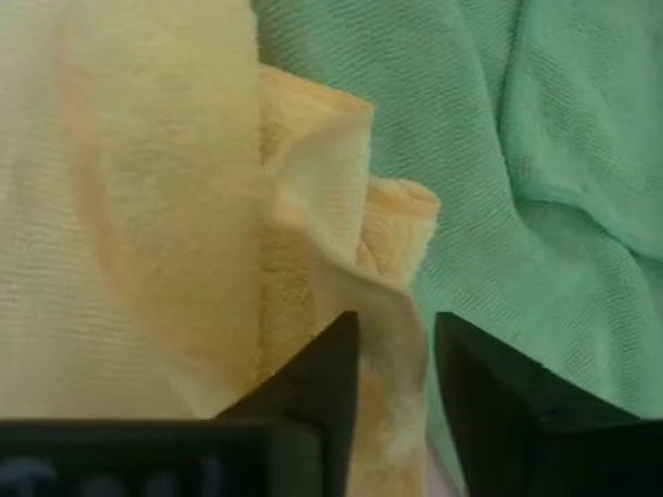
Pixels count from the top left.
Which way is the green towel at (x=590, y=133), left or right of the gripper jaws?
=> right
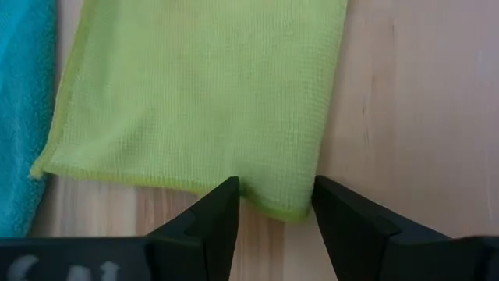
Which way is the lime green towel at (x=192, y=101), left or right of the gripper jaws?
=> left
